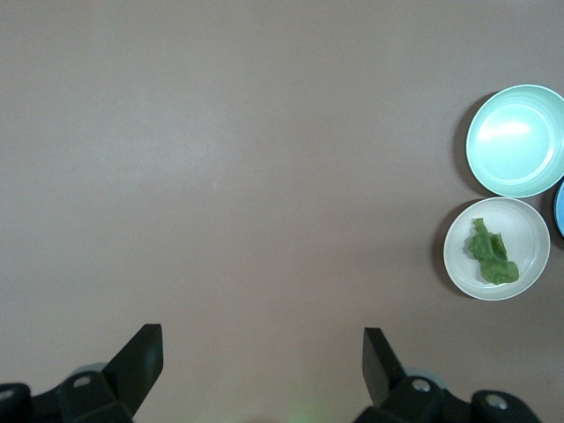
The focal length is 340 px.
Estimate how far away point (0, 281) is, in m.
0.668
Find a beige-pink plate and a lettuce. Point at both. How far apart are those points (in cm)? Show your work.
Beige-pink plate: at (531, 231), depth ≈ 63.5 cm
Lettuce: at (491, 251), depth ≈ 61.4 cm
Gap in the image plane ≈ 9.7 cm
Depth gap = 63.5 - 61.4 = 2.1 cm
Total distance = sqrt(gap in the image plane^2 + depth gap^2) = sqrt(9.7^2 + 2.1^2) = 9.9 cm
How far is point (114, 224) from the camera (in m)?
0.651
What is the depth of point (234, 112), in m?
0.621
